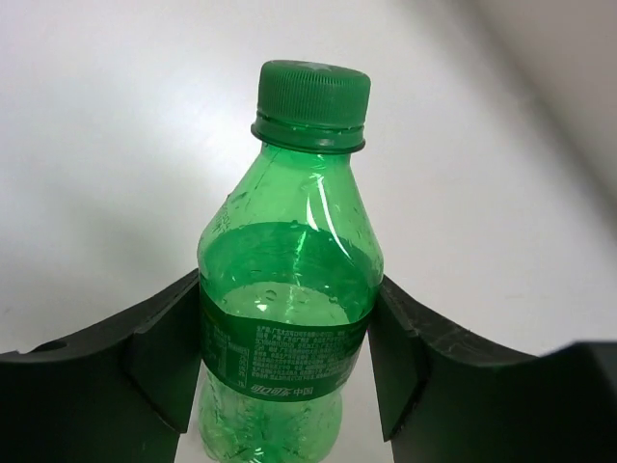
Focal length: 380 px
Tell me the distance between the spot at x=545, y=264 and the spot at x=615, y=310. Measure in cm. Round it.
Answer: About 23cm.
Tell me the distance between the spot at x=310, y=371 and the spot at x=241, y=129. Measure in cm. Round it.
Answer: About 32cm.
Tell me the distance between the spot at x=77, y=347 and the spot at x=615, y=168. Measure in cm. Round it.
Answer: About 66cm.
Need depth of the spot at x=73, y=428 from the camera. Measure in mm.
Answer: About 64mm.
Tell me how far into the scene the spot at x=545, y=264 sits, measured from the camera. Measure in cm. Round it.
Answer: About 60cm.
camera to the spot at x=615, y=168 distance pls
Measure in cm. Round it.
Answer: About 51cm.
